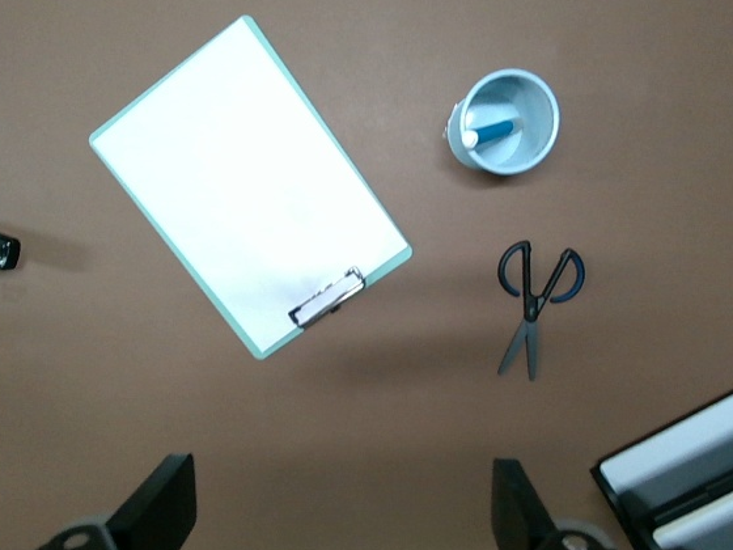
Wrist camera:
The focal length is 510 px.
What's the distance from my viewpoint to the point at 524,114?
about 51.9 centimetres

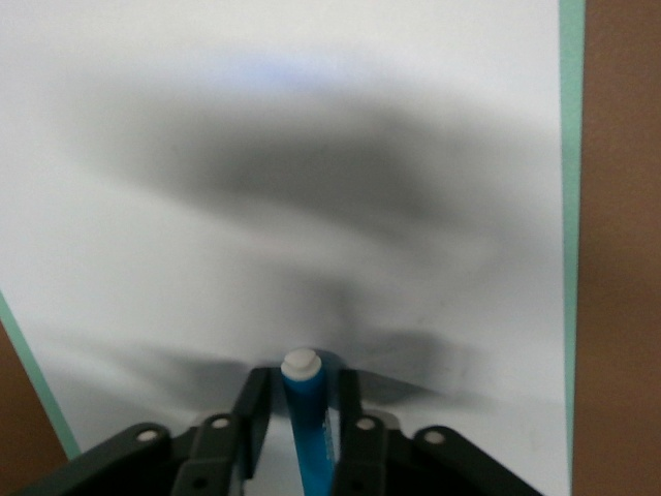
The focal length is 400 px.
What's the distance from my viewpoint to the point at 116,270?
about 15.0 centimetres

